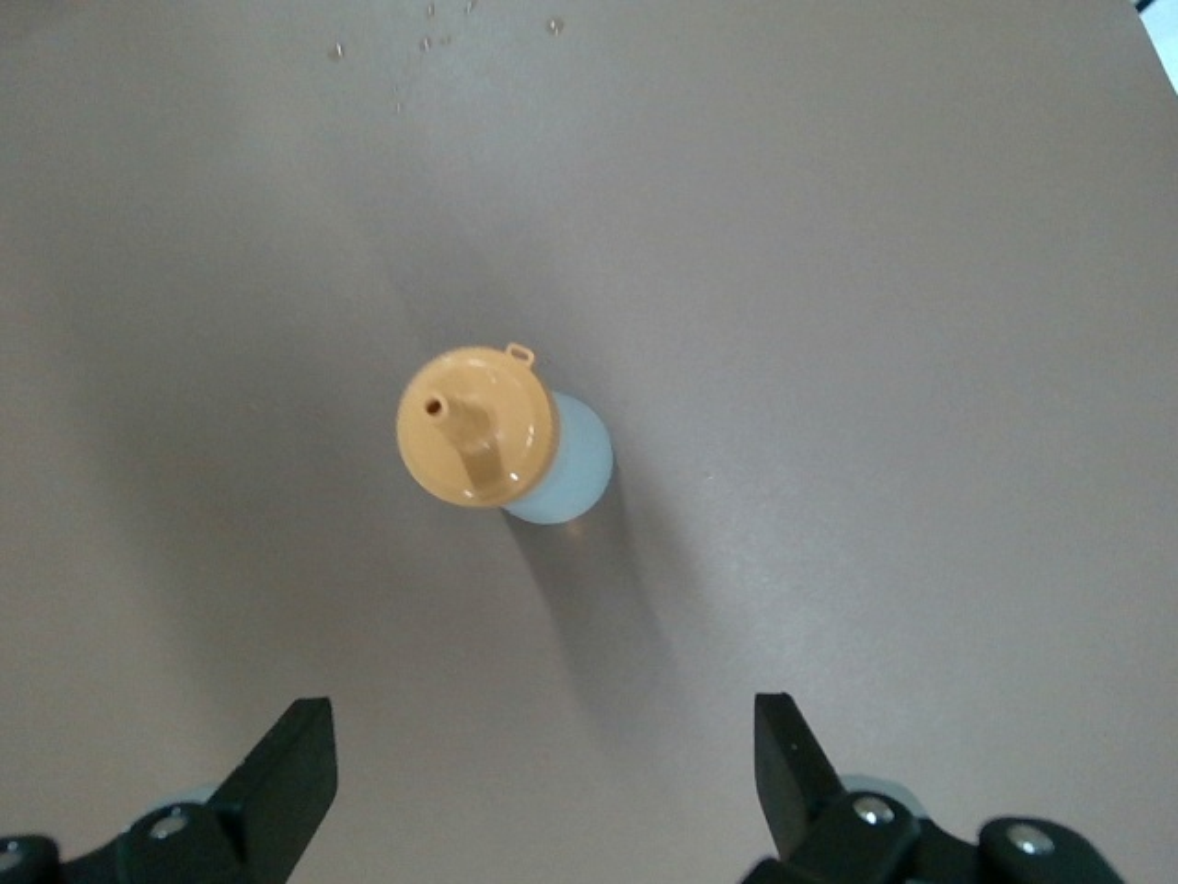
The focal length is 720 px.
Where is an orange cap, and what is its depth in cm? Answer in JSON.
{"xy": [475, 415], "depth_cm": 23.0}
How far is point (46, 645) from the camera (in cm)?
40.4
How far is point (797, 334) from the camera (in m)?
0.379
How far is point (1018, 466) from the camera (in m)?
0.361
